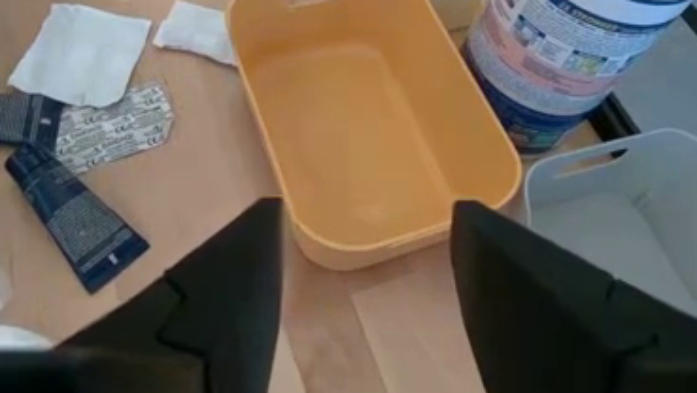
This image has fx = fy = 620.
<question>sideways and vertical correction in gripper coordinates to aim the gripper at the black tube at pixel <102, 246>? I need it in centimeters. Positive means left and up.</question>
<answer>+14.7, -15.5</answer>
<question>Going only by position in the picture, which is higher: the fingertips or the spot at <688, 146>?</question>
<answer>the spot at <688, 146></answer>
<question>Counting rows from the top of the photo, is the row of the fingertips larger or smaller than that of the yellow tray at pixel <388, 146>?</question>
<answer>larger</answer>
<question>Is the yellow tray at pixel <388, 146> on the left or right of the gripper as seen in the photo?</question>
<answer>right</answer>
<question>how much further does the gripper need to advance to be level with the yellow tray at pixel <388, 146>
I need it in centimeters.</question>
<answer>32.8</answer>
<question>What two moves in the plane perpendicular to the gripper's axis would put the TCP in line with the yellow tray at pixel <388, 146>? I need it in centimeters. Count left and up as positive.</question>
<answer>-4.2, -12.3</answer>
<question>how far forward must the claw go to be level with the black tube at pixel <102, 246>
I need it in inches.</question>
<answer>9.5</answer>
